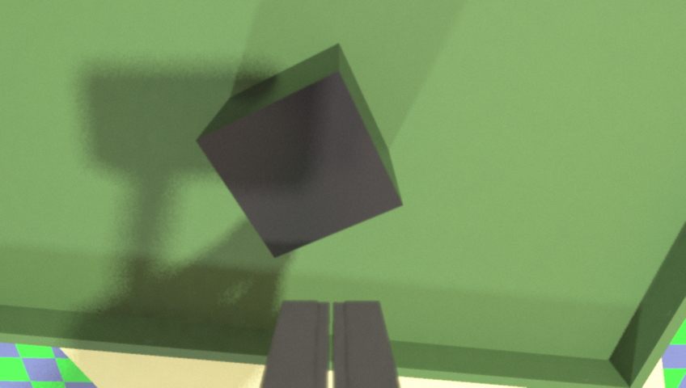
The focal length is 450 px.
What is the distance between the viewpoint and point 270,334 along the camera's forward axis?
20.3 cm

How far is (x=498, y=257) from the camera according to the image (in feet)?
0.619

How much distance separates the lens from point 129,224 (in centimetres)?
18.0

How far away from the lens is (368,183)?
0.411ft

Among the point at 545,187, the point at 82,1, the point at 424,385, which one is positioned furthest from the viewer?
the point at 424,385

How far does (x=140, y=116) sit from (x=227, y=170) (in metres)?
0.058

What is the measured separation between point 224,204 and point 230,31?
65 millimetres

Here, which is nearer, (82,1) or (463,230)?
(82,1)

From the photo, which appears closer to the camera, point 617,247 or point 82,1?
point 82,1

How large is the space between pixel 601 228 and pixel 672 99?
0.054m

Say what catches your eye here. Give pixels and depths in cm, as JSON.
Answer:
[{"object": "tray", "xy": [468, 128], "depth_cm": 16.3}, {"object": "block", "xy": [302, 153], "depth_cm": 12.1}]

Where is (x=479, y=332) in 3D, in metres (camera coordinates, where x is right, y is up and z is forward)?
(0.063, -0.064, 0.208)

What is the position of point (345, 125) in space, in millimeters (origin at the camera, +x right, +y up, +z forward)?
(1, 18, 118)

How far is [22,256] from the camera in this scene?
0.187 m

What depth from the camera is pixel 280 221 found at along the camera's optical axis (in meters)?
0.131

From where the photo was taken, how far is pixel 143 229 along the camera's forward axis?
0.181 meters

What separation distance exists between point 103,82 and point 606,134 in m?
0.178

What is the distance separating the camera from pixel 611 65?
15.2 cm
